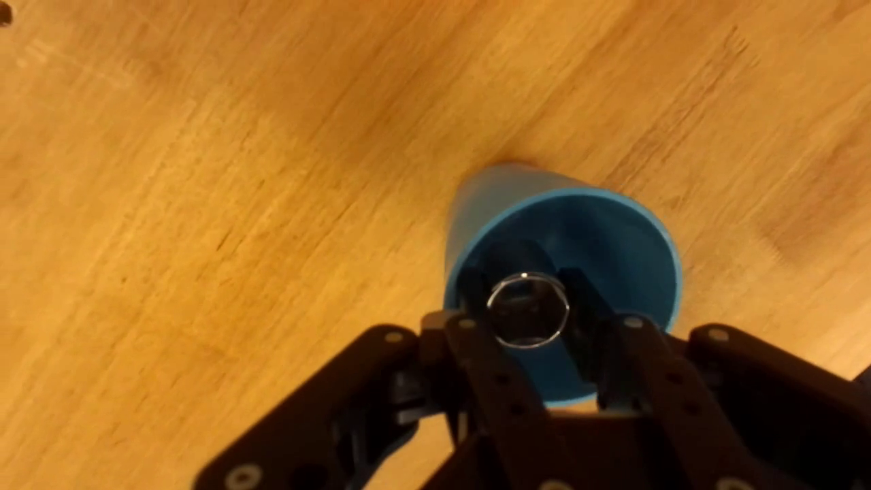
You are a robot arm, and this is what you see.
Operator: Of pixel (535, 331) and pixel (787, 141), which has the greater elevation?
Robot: Pixel (535, 331)
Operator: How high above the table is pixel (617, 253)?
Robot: ~47 millimetres
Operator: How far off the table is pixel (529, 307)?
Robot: ~79 millimetres
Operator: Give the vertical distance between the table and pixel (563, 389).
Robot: ~86 millimetres
